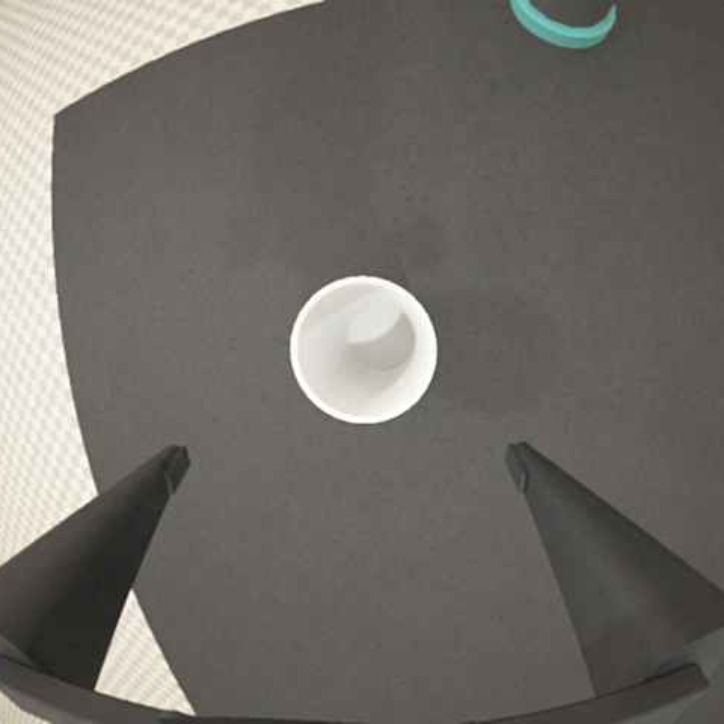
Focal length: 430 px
Up or down, and how much, to bring the fingers in line with the point at 192,186 in the wrist camera picture?
=> Up by 8.6 cm.
Forward gap along the gripper's pointing direction between gripper tips and the cup?
=> Around 19.6 cm.
whats the distance to the point at 677,376 from the gripper fingers
=> Around 30.5 cm.
Along the hand's own axes, what displacement gets it to the point at 536,219?
=> Right by 13.3 cm; up by 5.9 cm; forward by 20.5 cm.
